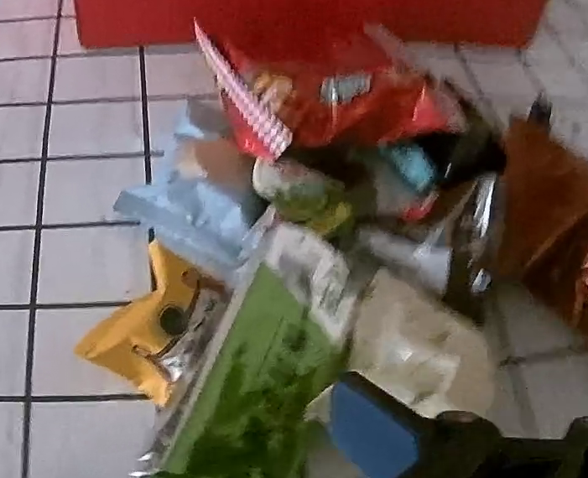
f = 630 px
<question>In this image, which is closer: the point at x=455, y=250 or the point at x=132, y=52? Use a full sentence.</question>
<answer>Comparing how far the point at x=455, y=250 and the point at x=132, y=52 are from the camera, the nearer is the point at x=455, y=250.</answer>
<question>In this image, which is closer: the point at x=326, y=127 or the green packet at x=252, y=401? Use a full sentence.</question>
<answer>Comparing how far the point at x=326, y=127 and the green packet at x=252, y=401 are from the camera, the nearer is the green packet at x=252, y=401.</answer>
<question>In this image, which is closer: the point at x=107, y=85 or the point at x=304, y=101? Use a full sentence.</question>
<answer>Comparing how far the point at x=107, y=85 and the point at x=304, y=101 are from the camera, the nearer is the point at x=304, y=101.</answer>
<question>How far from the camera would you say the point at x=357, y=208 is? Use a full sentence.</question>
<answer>In camera coordinates, the point at x=357, y=208 has a depth of 0.273 meters.</answer>
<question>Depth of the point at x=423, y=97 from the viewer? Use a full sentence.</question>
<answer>The scene depth at the point at x=423, y=97 is 0.268 meters.</answer>
